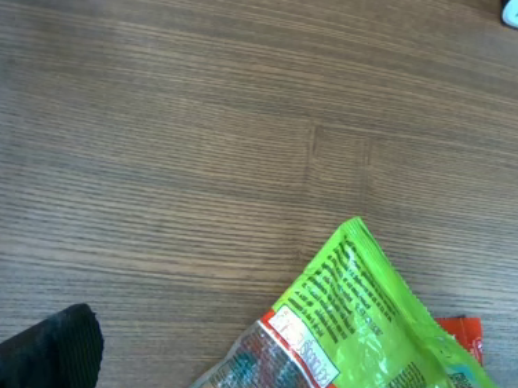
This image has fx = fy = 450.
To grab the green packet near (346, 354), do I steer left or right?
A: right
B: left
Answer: A
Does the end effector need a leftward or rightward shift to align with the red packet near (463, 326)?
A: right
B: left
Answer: A
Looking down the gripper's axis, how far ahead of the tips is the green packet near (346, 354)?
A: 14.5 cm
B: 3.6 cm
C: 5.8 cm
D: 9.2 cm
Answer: D
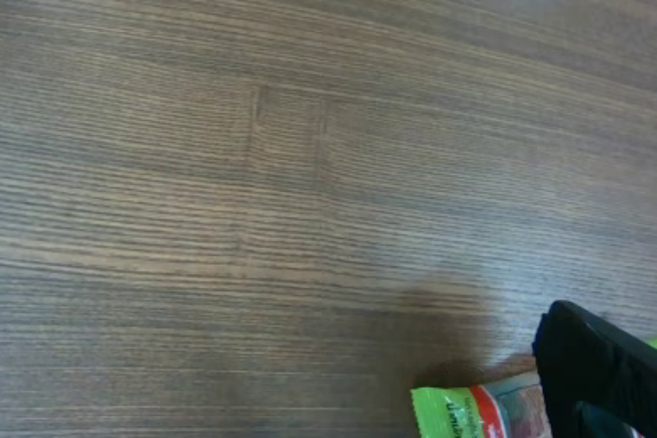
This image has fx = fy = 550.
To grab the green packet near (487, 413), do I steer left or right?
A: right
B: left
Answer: A
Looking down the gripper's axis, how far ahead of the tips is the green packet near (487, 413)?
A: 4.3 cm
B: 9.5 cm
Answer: B
